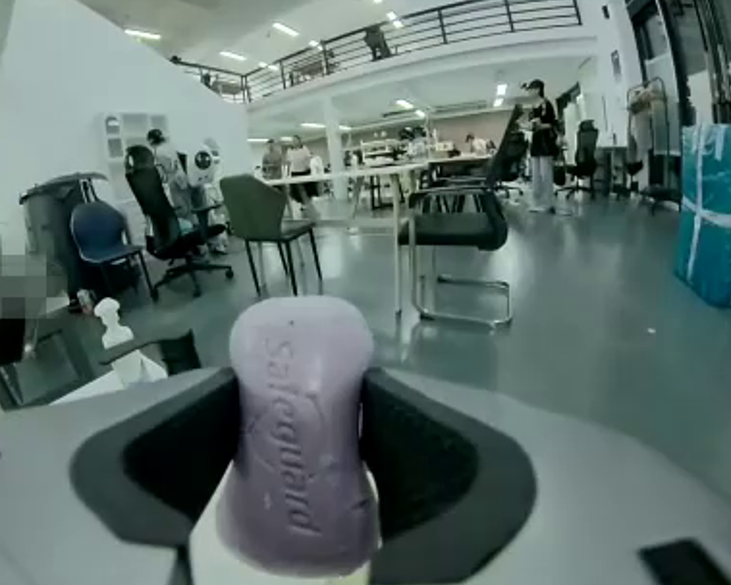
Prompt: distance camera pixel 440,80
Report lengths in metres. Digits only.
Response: 5.09

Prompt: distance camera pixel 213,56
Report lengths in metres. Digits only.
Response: 5.47

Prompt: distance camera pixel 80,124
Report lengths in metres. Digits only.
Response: 1.83

